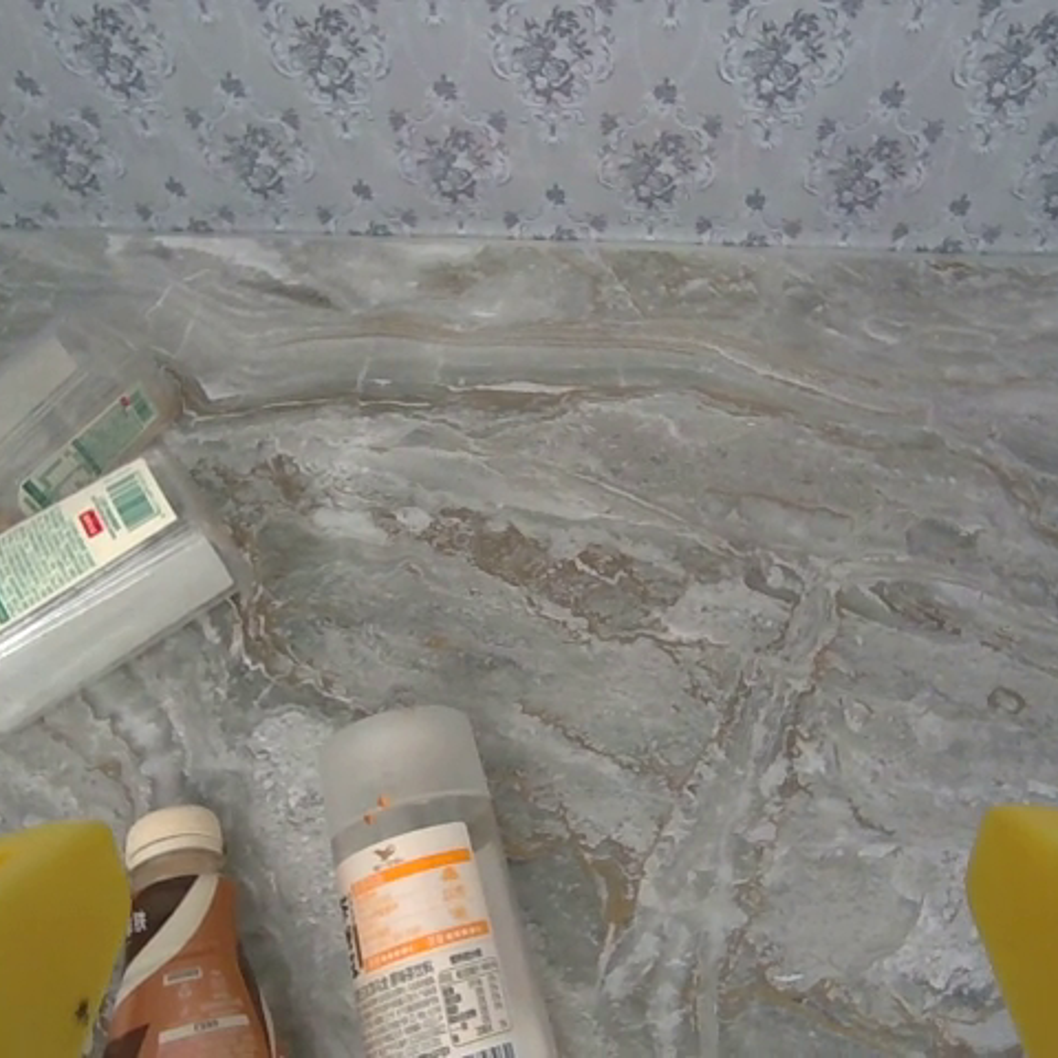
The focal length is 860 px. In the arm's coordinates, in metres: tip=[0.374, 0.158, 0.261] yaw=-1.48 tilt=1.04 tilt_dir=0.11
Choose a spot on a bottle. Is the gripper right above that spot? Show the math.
Bottle: pixel (439, 964)
Going straight down, the gripper lands at: (581, 1030)
Error right in the picture: about -0.041 m
Error up in the picture: about 0.015 m
Picture right, in the arm's axes = (cos(yaw), sin(yaw)) = (cos(-1.48), sin(-1.48)) = (0.091, -0.996)
Picture up, in the arm's axes = (-sin(yaw), cos(yaw)) = (0.996, 0.091)
Move = error right * picture right + error up * picture up = -0.041 * (0.091, -0.996) + 0.015 * (0.996, 0.091) = (0.011, 0.042) m
Goal = tip + move = (0.374, 0.158) + (0.011, 0.042) = (0.385, 0.200) m
Length of the move = sqrt(0.011^2 + 0.042^2) = 0.043 m
Lined up (within 0.02 m)? 0.043 >= 0.02, so no
